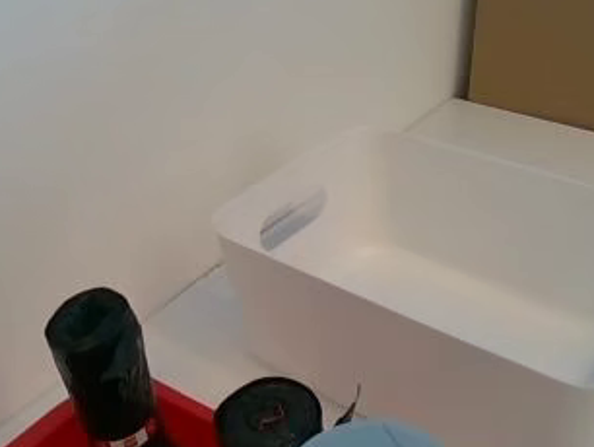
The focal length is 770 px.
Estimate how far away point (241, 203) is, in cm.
56.1
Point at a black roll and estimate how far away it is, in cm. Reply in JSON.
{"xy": [96, 341], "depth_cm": 36.7}
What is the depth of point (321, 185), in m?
0.616
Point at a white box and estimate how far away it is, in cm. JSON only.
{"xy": [495, 300], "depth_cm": 62.4}
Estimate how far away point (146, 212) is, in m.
0.596
